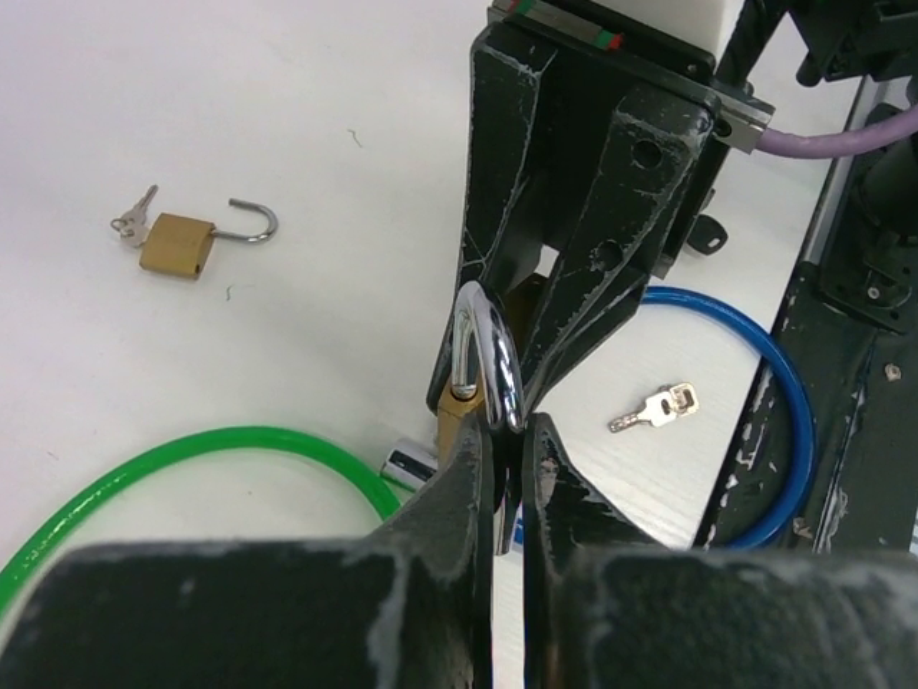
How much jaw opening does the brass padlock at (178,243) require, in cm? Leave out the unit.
3.5

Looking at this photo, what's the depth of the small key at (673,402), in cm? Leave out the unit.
37.4

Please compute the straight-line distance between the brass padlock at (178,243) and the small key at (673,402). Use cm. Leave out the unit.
30.7

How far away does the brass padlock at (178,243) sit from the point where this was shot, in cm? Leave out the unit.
36.0

